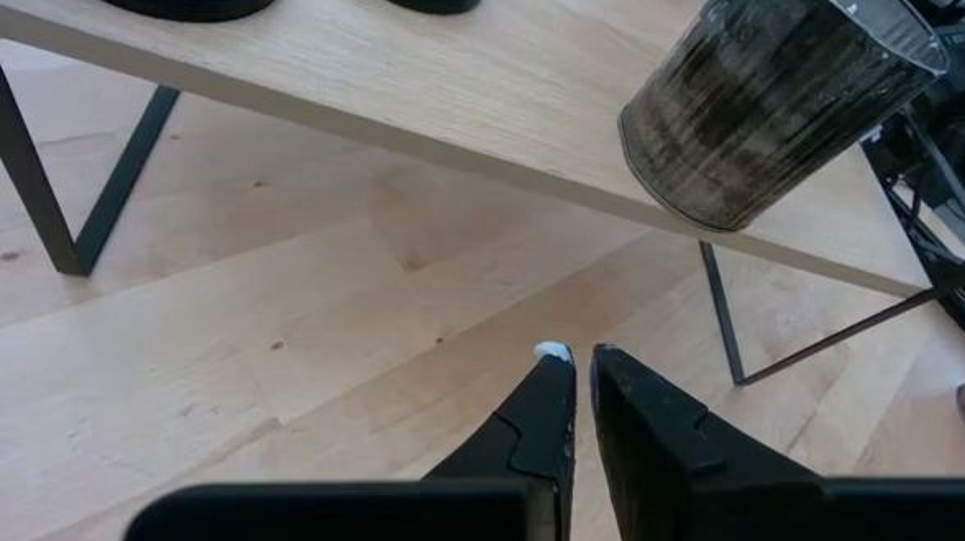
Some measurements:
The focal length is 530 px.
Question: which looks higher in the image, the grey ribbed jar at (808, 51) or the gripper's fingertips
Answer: The grey ribbed jar at (808, 51) is higher in the image.

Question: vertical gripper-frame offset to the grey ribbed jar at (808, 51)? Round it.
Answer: Move 6 cm up.

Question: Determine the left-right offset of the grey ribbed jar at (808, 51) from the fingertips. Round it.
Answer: Probably 8 cm to the right.

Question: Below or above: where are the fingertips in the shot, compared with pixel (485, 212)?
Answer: In the shot, the fingertips are below pixel (485, 212).

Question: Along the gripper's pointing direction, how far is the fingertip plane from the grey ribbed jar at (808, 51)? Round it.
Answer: 8 cm forward.

